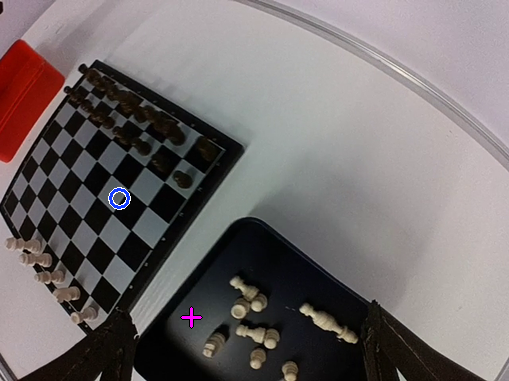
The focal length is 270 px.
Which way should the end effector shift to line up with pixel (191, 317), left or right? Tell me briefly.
left
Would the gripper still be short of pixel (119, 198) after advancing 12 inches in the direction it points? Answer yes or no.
no
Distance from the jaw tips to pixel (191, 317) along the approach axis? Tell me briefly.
Approximately 4.5 inches.
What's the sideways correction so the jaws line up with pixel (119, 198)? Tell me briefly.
5.5 inches to the left.
